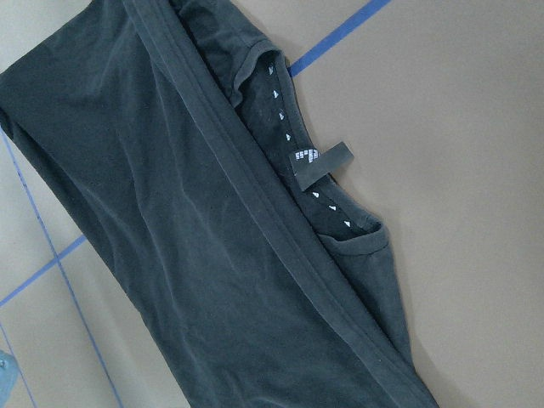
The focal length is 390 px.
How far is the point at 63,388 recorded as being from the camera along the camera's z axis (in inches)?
30.58

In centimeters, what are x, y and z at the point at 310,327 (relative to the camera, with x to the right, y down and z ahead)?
(3.7, 12.2, 38.4)

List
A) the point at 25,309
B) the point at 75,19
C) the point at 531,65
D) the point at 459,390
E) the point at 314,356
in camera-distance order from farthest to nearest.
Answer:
the point at 25,309 → the point at 75,19 → the point at 314,356 → the point at 459,390 → the point at 531,65

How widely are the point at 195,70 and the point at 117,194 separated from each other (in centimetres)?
21.9

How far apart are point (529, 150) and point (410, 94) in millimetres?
88

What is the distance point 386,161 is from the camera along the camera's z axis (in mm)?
314

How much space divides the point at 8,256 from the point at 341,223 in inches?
29.60

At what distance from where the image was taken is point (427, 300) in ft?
1.042

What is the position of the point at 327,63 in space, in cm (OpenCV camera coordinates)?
(4.5, -11.5, 32.4)

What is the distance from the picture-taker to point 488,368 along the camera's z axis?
302 mm

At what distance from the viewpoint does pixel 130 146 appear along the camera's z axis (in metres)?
0.485

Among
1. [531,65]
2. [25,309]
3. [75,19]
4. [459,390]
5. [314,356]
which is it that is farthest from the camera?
[25,309]

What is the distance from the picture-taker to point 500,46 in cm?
25.5

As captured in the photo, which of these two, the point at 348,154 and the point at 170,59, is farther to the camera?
the point at 170,59

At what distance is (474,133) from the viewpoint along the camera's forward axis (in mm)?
275

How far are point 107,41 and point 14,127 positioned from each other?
224 mm

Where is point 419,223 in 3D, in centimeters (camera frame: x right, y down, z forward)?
(11.5, 1.6, 30.9)

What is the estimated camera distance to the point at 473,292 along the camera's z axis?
297mm

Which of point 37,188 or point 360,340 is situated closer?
point 360,340

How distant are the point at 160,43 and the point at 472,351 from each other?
40.2cm

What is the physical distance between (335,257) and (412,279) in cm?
6.6

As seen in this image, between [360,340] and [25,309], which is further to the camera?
[25,309]

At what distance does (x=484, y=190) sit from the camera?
27.9cm
